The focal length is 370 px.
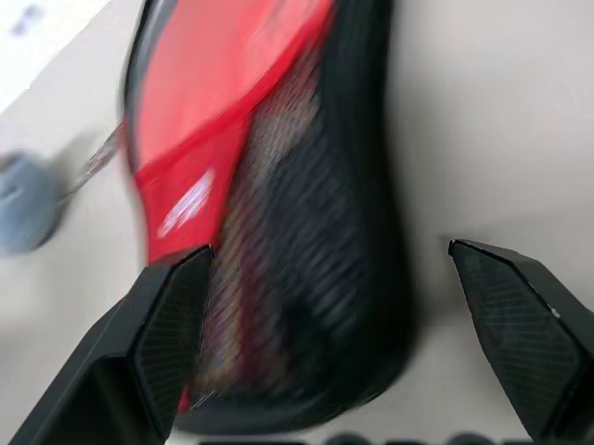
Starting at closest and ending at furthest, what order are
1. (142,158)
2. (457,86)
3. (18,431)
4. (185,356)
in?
(18,431) → (185,356) → (457,86) → (142,158)

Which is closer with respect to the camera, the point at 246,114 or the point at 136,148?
the point at 246,114

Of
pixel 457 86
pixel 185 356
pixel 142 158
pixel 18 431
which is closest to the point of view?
pixel 18 431

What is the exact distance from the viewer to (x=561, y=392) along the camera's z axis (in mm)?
62

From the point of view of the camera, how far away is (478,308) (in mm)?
87

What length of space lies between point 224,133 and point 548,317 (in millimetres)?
120

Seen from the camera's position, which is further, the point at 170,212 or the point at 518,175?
the point at 170,212

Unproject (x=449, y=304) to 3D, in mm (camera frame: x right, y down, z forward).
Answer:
(43, 23, 99)

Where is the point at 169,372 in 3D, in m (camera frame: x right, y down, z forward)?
(-0.024, 0.029, 0.070)

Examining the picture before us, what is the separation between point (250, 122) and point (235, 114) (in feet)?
0.038

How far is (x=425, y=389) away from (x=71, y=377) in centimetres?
7.9

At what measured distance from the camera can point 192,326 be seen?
83 mm

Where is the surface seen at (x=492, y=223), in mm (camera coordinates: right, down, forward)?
(55, 1, 101)

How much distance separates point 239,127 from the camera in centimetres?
13.8

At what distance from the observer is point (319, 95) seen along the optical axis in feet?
0.380

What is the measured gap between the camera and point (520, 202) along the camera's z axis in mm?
98

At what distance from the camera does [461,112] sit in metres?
0.113

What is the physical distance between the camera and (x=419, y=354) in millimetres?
98

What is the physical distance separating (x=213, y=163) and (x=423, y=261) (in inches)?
3.40

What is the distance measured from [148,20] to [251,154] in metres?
0.177

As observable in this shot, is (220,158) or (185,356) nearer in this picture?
(185,356)

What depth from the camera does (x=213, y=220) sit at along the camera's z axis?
0.139 meters

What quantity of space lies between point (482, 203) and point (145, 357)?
3.65 inches
